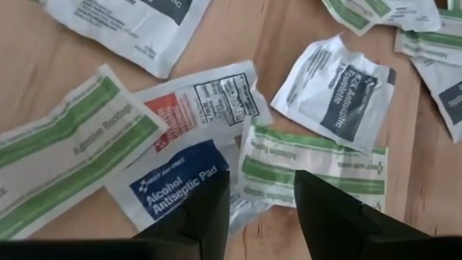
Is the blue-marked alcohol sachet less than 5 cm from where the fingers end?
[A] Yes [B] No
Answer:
A
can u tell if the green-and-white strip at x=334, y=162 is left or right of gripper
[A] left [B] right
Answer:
B
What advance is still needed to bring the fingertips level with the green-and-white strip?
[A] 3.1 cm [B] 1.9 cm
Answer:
B
